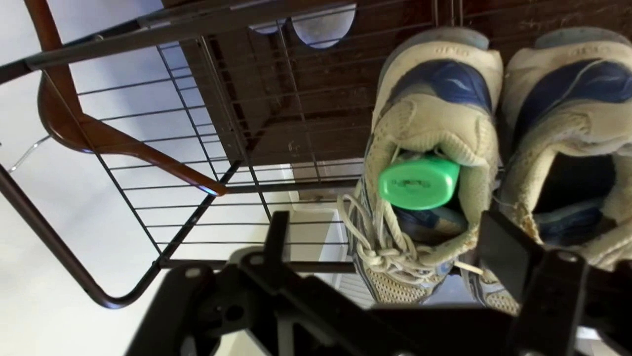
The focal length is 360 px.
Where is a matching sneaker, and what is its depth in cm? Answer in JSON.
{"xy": [577, 107], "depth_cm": 19.2}
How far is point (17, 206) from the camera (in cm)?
34.9
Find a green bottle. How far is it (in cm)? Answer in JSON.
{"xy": [419, 183], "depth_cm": 19.4}
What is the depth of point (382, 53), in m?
0.590
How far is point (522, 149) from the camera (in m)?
0.225
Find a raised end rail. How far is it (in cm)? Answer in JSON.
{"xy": [111, 301], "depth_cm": 43.7}
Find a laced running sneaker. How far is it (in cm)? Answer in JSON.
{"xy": [439, 116], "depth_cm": 19.5}
